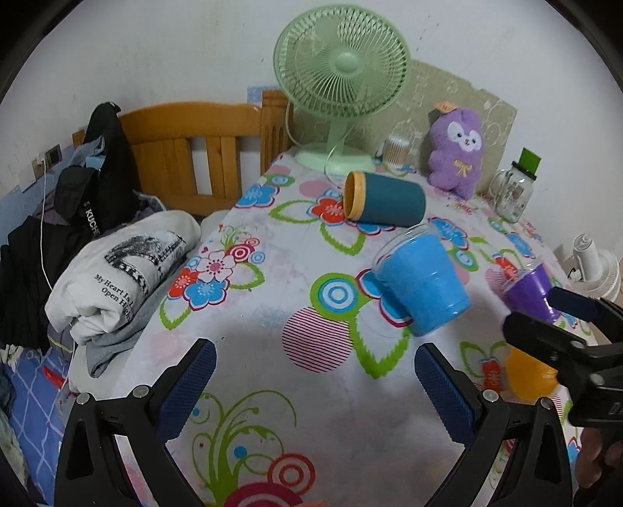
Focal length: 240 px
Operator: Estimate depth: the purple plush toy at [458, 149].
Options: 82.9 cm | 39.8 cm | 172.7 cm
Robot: 39.8 cm
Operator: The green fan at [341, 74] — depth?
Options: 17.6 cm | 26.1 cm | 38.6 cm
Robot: 26.1 cm
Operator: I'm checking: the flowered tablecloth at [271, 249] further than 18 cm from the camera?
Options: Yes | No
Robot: Yes
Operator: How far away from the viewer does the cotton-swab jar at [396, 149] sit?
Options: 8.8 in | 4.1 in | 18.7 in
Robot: 18.7 in
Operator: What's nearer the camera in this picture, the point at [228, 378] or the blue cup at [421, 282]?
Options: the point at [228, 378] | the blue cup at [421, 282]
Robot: the point at [228, 378]
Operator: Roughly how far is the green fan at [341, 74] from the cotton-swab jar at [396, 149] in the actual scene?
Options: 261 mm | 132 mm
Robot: 261 mm
